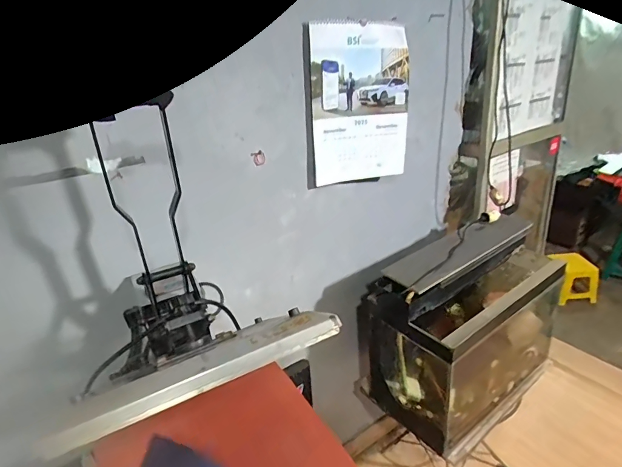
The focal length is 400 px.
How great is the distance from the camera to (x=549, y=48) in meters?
1.47

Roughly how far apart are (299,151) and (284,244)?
27.5cm

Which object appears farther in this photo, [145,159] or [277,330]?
[145,159]

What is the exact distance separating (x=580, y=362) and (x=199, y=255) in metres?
2.34

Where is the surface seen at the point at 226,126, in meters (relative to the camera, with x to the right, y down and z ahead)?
(-0.207, -0.262, 0.981)

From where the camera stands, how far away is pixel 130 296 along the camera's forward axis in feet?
3.13

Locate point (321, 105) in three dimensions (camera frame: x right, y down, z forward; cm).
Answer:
(2.9, -34.5, 107.8)

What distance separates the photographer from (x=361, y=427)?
1622 millimetres

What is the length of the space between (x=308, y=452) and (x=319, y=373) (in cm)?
90.2

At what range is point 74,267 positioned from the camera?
0.88 meters

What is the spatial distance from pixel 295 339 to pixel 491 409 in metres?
1.11

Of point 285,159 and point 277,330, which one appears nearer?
point 277,330

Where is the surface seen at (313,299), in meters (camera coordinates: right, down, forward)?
(0.007, 0.221, 1.333)

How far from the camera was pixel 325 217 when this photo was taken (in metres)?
1.35

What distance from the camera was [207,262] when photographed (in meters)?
1.06

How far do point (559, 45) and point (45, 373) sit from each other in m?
1.88

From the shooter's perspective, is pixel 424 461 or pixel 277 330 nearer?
pixel 277 330

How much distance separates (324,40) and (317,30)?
2.9 cm

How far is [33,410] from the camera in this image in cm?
87.6

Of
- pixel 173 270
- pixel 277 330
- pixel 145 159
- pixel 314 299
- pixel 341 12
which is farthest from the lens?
pixel 314 299

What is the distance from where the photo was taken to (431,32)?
123.6 centimetres

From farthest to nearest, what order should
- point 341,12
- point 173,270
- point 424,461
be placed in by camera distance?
point 424,461 > point 341,12 > point 173,270

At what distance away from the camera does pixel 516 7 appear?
134.4cm
